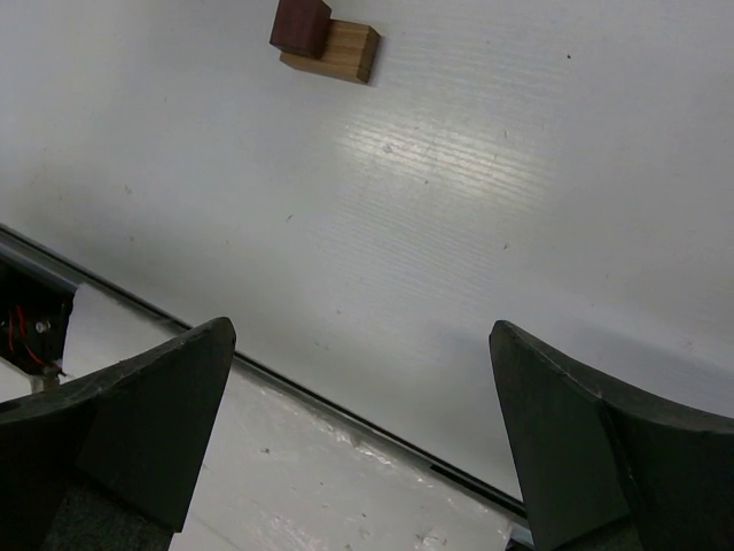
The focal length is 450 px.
Q1. Which horizontal direction in the frame should the gripper slide to get away from the light wood block at <350, 51>?
A1. Right.

Q2. From the camera's viewpoint, is the gripper to the left of the dark red cube at <302, 20>? Reply YES or NO.
A2. NO.

